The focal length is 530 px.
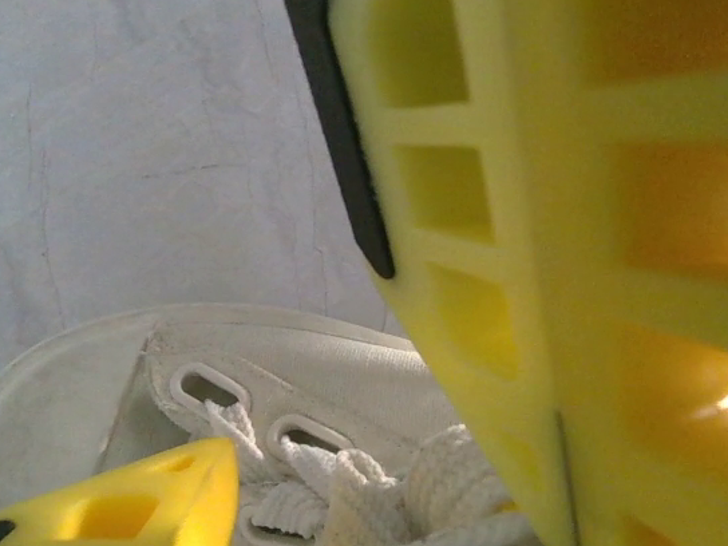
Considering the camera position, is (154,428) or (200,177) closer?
(154,428)

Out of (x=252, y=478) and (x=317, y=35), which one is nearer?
(x=317, y=35)

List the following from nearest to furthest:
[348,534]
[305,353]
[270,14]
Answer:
[348,534], [305,353], [270,14]

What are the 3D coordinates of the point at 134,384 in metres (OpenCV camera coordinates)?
(-0.062, 0.030, 0.139)

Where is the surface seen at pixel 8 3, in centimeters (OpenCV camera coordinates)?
(-19.3, -14.7, 27.3)

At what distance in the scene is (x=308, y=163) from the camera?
0.223 metres

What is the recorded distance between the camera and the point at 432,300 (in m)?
0.053

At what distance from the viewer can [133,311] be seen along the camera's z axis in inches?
7.86

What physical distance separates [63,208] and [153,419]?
0.129 metres

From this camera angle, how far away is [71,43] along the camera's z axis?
0.848ft

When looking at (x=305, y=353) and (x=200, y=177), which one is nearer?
(x=305, y=353)

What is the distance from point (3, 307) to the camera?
7.97 inches

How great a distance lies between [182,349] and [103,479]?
0.236 ft

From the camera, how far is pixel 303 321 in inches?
5.92

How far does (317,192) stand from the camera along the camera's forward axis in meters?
0.217

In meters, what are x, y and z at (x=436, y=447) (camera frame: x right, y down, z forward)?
(0.012, 0.029, 0.088)

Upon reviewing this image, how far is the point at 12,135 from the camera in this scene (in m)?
0.236

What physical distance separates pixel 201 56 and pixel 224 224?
0.312ft

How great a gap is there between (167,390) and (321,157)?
123 millimetres

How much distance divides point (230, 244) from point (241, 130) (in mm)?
56

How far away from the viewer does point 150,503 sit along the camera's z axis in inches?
2.74

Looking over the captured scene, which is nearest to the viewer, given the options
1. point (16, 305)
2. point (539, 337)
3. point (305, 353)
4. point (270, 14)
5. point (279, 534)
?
point (539, 337)
